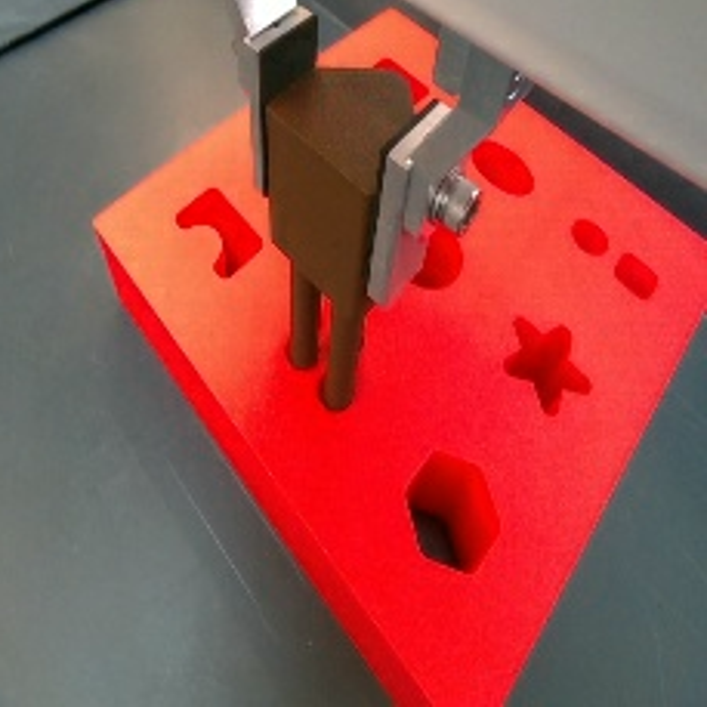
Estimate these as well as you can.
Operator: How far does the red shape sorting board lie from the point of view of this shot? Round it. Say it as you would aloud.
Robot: Twenty centimetres
